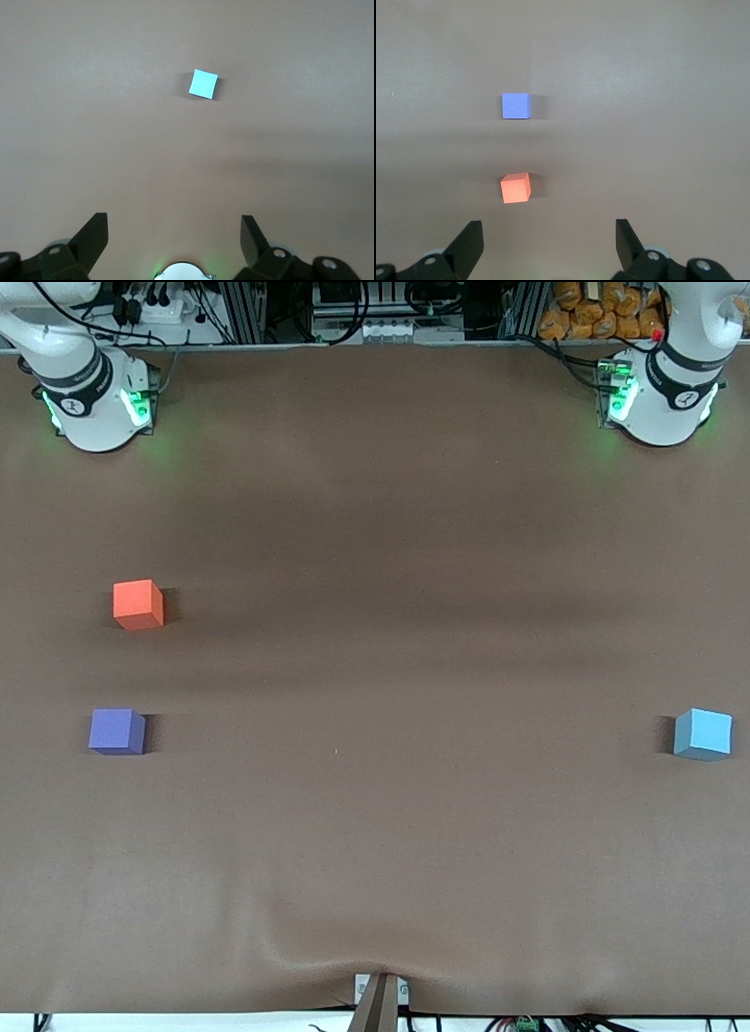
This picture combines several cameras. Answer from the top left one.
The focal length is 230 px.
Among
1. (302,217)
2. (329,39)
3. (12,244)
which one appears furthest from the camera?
(12,244)

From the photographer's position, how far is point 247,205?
67.9 cm

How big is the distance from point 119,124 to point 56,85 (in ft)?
0.68

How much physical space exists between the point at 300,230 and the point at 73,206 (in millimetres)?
703

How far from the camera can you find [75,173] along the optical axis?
0.68 metres

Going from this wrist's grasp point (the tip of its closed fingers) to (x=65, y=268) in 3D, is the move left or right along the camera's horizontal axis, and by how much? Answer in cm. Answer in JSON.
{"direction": "left", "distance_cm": 3.8}

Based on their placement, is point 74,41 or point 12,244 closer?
point 74,41

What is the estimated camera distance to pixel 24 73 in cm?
62.7

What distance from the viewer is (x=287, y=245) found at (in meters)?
0.70

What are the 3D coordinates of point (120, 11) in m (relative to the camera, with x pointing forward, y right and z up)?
(0.588, -0.178, 0.344)

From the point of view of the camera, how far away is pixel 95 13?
59.1cm

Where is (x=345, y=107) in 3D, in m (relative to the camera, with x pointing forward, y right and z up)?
(0.614, 0.427, 0.096)

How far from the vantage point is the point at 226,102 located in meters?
0.62

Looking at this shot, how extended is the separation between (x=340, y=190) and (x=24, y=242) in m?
1.00

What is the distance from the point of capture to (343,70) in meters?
0.59

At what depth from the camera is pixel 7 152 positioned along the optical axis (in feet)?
2.21

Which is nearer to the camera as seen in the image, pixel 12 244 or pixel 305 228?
pixel 305 228

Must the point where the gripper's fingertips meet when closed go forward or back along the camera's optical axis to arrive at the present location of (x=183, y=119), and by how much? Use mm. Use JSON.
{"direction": "forward", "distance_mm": 472}

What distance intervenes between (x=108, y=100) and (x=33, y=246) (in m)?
0.54

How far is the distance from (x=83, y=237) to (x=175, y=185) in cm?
56.3

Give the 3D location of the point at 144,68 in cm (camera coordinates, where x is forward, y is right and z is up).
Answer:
(61.4, -12.0, 20.3)

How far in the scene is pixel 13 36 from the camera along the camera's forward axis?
61.0 cm

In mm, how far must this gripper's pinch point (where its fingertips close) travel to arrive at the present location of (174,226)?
573

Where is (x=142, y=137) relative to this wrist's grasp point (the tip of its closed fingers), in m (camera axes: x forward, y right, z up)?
(0.487, -0.123, 0.077)

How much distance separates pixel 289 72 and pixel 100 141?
1.834 feet

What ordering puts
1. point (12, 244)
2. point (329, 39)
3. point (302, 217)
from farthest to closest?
point (12, 244), point (302, 217), point (329, 39)

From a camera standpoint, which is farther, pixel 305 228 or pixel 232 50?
pixel 305 228
